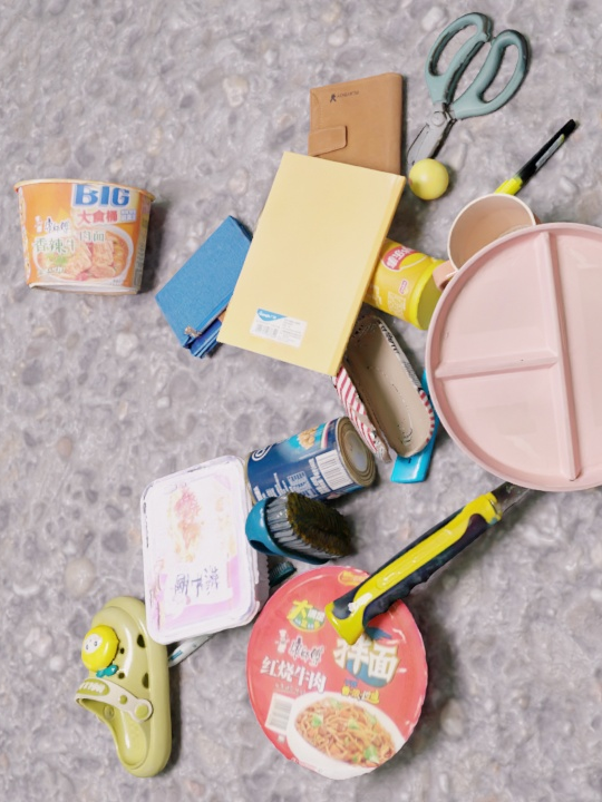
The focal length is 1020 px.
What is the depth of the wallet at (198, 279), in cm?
112.1
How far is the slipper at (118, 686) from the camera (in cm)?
106.7
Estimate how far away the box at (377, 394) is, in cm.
100.4
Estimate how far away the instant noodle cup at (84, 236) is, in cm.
114.2
